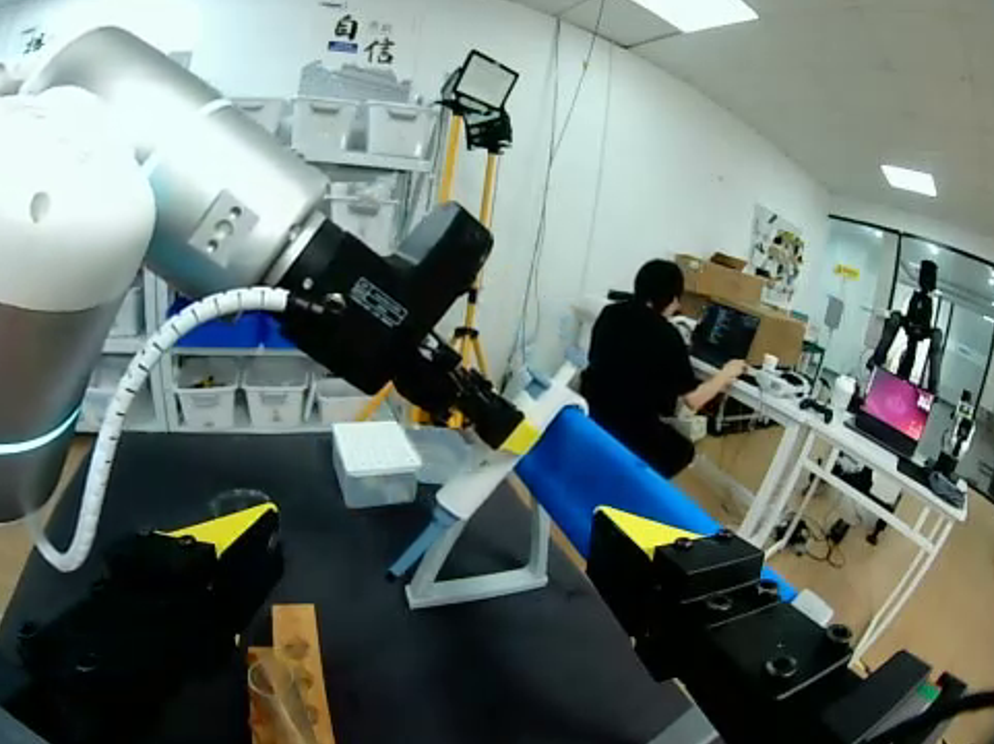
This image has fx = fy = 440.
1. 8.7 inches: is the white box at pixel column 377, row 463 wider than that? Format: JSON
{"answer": false}
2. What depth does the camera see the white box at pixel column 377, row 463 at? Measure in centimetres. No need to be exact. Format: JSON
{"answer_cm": 57}
